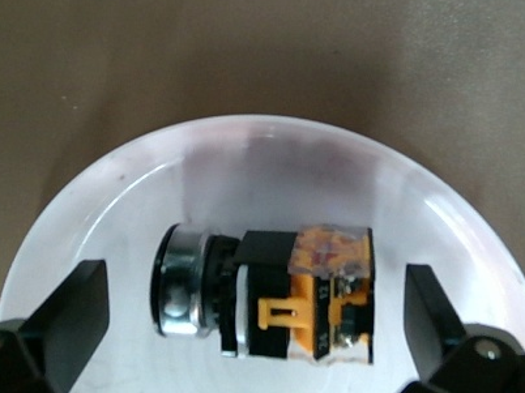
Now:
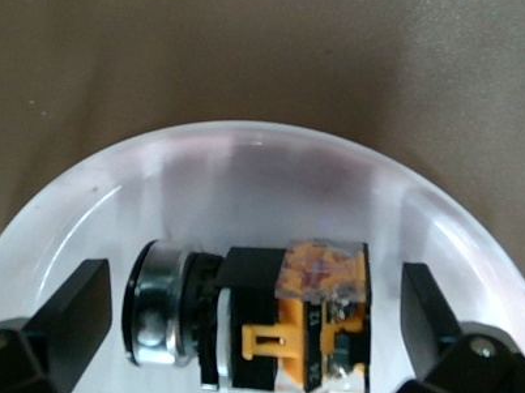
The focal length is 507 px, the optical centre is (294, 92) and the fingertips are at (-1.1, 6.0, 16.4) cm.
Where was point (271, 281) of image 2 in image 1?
[284, 259]
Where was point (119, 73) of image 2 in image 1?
[143, 71]
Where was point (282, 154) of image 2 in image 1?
[293, 146]
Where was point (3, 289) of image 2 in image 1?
[38, 272]
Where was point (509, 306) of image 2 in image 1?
[501, 283]
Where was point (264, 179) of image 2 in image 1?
[277, 168]
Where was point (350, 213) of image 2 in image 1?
[356, 200]
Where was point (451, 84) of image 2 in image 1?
[449, 82]
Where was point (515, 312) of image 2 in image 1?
[506, 289]
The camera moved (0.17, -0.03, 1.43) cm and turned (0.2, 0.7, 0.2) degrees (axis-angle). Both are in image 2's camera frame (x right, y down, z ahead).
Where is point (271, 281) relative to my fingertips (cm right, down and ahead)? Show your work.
Match in image 1: (284, 259)
Lens distortion: small
Corrected for the turn = (284, 259) rotated by (-0.2, -0.7, -0.2) degrees = (278, 261)
Parallax in y = 261 - 281 = -20 px
Pixels from centre = 261 - 92 = 169 px
Depth = (focal length * move down - pixels from centre * move ahead) / parallax = (507 * (-0.03) - 169 * 1.43) / (-20) = (-15.21 - 241.67) / (-20) = -256.88 / (-20) = 12.8 cm
Right of the camera = (x - centre x) * depth / focal length = (271 - 294) * 12.8 / 507 = -0.6 cm
Down from the camera = (y - centre y) * depth / focal length = (281 - 92) * 12.8 / 507 = 4.8 cm
From the fingertips = (right, down, depth) - fingertips = (-0.6, 4.8, 12.8) - (-1.1, 6.0, 16.4) = (0.5, -1.2, -3.6) cm
Would closing now pinch that exact spot? maybe
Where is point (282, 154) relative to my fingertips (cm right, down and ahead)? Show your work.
Match in image 1: (293, 146)
Lens distortion: small
Corrected for the turn = (293, 146) rotated by (-0.2, -0.7, -0.2) degrees = (287, 148)
Parallax in y = 148 - 154 = -6 px, too small to triangulate
Depth by eye ~ 15.2 cm
Right of the camera = (x - centre x) * depth / focal length = (282 - 294) * 15.2 / 507 = -0.4 cm
Down from the camera = (y - centre y) * depth / focal length = (154 - 92) * 15.2 / 507 = 1.9 cm
From the fingertips = (right, down, depth) - fingertips = (-0.4, 1.9, 15.2) - (-1.1, 6.0, 16.4) = (0.7, -4.1, -1.2) cm
Would closing now pinch that exact spot? no
